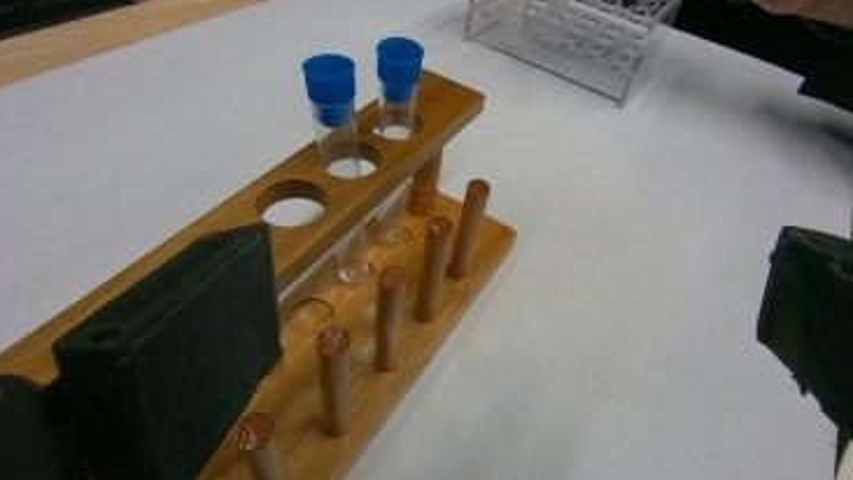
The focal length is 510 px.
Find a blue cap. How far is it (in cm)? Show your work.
Position in the image: (399, 52)
Edges: (400, 38), (400, 101)
Apparent size = 101 - 38 = 63 px
True size ≈ 2.2 cm
Distance = focal length · true size / apparent size = 510 · 2.2 / 63 = 17.8 cm
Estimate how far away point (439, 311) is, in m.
0.23
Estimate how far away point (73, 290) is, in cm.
22.7
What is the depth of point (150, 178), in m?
0.28
